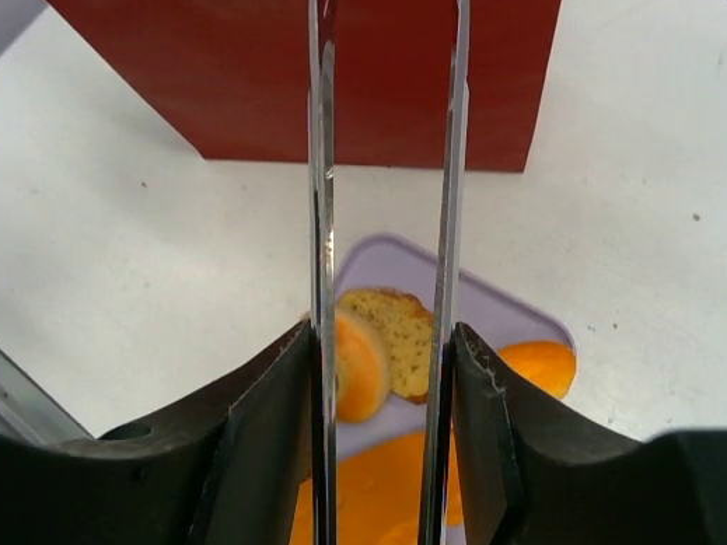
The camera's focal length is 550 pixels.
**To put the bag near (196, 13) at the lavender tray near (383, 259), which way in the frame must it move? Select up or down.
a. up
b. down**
b.

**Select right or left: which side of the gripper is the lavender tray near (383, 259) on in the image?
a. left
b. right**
a.

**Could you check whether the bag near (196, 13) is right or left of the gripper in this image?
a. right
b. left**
b.

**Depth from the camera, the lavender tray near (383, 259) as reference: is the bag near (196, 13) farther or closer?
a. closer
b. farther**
a.

